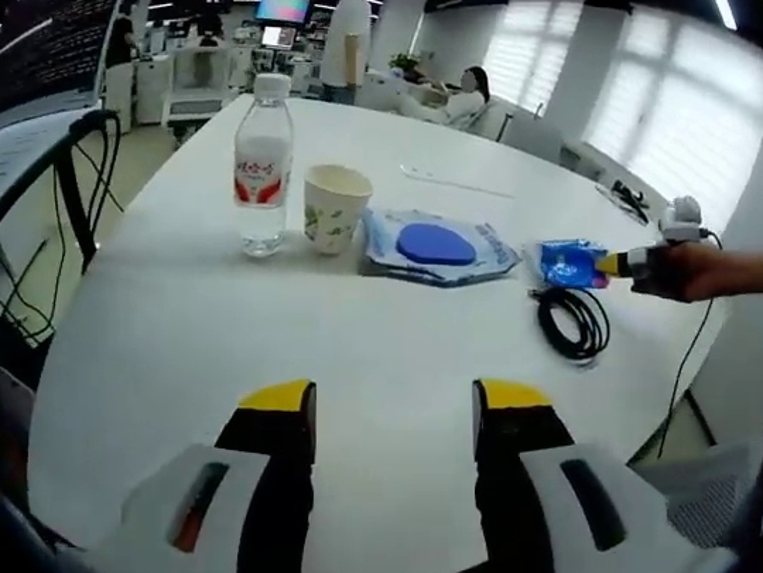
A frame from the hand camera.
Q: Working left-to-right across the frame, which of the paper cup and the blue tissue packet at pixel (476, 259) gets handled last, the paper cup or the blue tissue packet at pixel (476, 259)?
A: the blue tissue packet
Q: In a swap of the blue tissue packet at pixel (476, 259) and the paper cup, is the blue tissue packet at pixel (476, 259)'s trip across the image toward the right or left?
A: left
